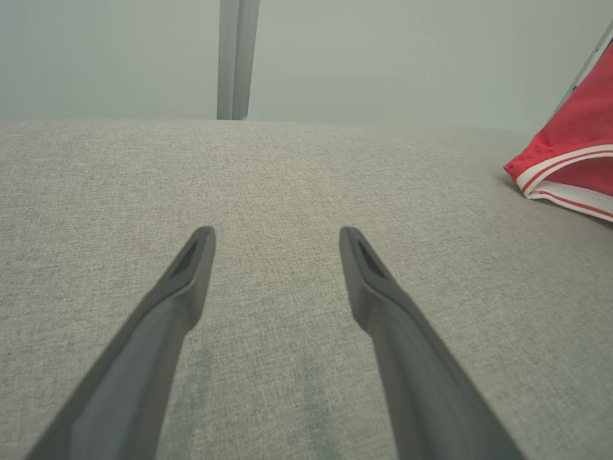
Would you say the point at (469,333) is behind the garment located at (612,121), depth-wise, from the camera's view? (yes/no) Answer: no
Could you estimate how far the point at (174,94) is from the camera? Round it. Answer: 57 cm
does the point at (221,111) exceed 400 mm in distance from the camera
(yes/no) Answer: yes
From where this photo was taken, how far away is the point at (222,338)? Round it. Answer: 14 cm
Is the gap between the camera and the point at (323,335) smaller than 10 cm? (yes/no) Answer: no
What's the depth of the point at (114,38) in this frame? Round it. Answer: 47 cm
